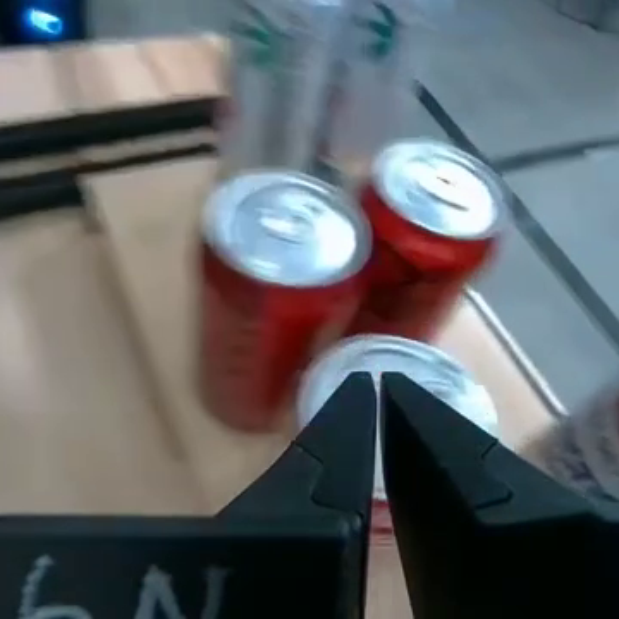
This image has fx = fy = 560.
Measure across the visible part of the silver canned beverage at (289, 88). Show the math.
True size ≈ 5.2 cm
Endpoints: (226, 80), (328, 94)
Size in pixels = sqrt((328 - 226)^2 + (94 - 80)^2) = 103 px
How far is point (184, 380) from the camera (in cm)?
29.1
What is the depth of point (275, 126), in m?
0.290
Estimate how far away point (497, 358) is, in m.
0.341
